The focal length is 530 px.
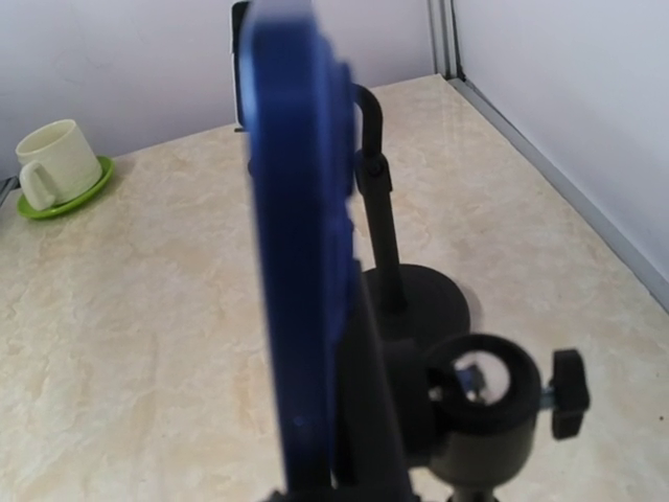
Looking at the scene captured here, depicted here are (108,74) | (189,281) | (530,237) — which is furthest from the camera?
(108,74)

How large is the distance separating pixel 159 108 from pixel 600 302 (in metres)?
0.678

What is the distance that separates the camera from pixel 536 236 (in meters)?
0.462

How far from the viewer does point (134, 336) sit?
0.461 meters

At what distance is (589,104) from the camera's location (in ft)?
1.544

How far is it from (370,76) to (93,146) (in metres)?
0.458

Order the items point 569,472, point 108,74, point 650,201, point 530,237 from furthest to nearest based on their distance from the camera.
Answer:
point 108,74 > point 530,237 > point 650,201 > point 569,472

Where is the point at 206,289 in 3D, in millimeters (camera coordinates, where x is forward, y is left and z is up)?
(493, 115, -35)

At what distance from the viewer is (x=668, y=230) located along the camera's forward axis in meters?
0.396

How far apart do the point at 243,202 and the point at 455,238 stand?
0.813 feet

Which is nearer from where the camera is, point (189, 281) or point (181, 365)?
point (181, 365)

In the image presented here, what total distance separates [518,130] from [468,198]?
0.187 m

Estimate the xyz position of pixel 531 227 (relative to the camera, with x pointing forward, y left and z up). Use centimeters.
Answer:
(47.3, -18.6, 2.2)

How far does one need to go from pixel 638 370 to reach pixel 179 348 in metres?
0.357

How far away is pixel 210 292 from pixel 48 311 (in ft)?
0.605

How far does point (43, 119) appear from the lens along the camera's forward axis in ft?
2.518

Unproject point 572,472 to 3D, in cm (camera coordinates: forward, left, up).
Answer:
(29.3, -14.7, -13.4)

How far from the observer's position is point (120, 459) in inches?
14.16

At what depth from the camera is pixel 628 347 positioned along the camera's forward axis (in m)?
0.351

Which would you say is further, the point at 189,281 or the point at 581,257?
the point at 189,281

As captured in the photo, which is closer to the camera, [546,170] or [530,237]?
[530,237]

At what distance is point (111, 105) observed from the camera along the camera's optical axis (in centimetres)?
77.5

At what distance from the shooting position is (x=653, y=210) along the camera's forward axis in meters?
0.409
